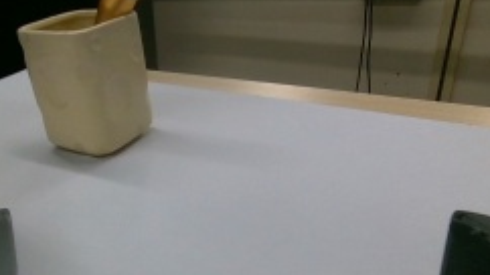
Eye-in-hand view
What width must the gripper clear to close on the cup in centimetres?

9.7

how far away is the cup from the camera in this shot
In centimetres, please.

33.5

